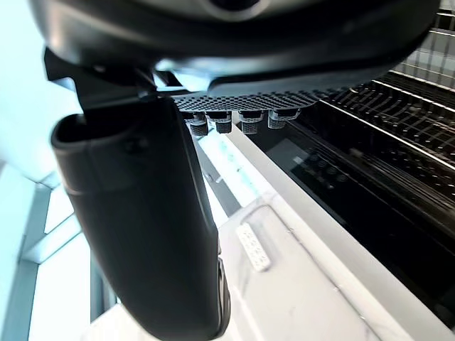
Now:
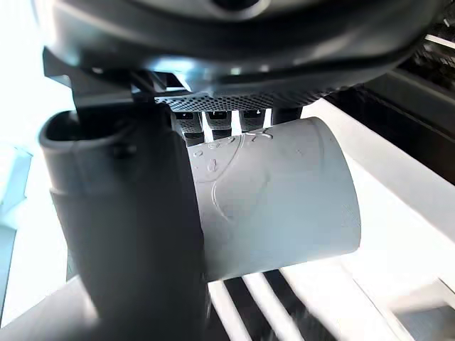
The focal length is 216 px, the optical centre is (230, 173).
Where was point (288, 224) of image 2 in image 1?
out of view
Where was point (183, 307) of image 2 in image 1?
on the gripper
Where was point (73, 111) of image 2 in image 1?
on the gripper
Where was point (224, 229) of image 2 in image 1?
out of view
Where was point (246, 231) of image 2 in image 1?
out of view
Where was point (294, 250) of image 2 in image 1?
out of view
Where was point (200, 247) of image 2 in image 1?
on the gripper
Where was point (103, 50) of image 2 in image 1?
on the gripper
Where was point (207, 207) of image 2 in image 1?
out of view
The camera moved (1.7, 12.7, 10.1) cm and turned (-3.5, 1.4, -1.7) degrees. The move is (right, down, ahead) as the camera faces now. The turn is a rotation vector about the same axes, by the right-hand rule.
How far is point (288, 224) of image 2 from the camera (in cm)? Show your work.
Same point in image 1: out of view, so can't triangulate
Estimated depth ≈ 8.5 cm
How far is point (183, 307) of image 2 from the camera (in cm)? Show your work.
Same point in image 1: it moves with the camera, so can't triangulate
Estimated depth ≈ 6.5 cm
